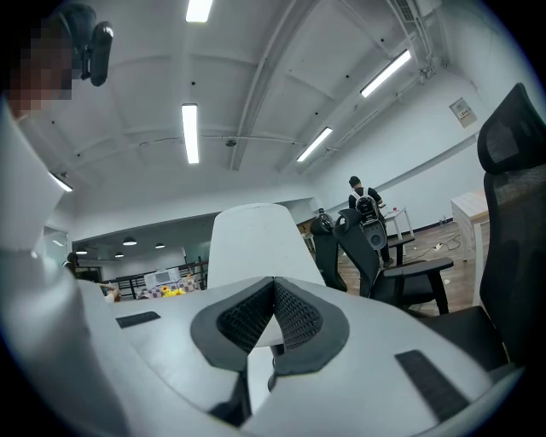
Is it point (271, 180) or point (200, 143) that's farther from the camera?
Answer: point (271, 180)
Depth of point (310, 186) from the viewer? (Unit: feet) A rough figure will do. Leave out the unit.
Answer: 16
Judging by depth only, is point (379, 165) nearer to the viewer than point (268, 194)? Reply YES or NO.
Answer: YES
What is the depth value of point (359, 136)? (Unit: feet) A rough figure will do. Leave out the unit.
Answer: 9
